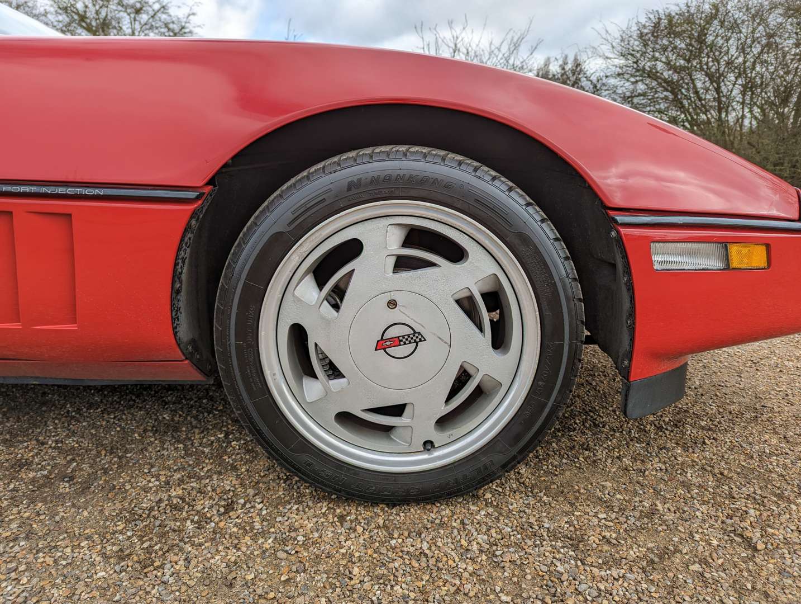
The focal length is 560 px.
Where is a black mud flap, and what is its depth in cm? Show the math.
Pixel: (653, 392)
Edge pixels: (622, 407), (686, 376)
Span in pixels = √((686 − 622)² + (407 − 376)²) = 71 px
Real span ≈ 13.5 cm
Distance = focal length × real span / span in pixels = 560 × 13.5 / 71 = 106.5 cm
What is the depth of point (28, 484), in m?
1.092
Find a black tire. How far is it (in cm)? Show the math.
Pixel: (458, 197)
Edge pixels: (215, 319), (583, 310)
Span in pixels = √((583 − 215)² + (319 − 310)²) = 368 px
Real span ≈ 63.9 cm
Distance = focal length × real span / span in pixels = 560 × 63.9 / 368 = 97.2 cm
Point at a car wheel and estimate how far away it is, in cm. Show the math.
Pixel: (397, 326)
Edge pixels: (218, 329), (580, 319)
Span in pixels = √((580 − 218)² + (329 − 319)²) = 362 px
Real span ≈ 64.7 cm
Distance = focal length × real span / span in pixels = 560 × 64.7 / 362 = 100.1 cm
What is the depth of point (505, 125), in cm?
99.2
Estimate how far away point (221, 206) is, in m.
1.055
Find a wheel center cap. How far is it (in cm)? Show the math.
Pixel: (400, 339)
Edge pixels: (348, 343), (449, 336)
Span in pixels = √((449 − 348)² + (343 − 336)²) = 101 px
Real span ≈ 18.2 cm
Distance = focal length × real span / span in pixels = 560 × 18.2 / 101 = 100.9 cm
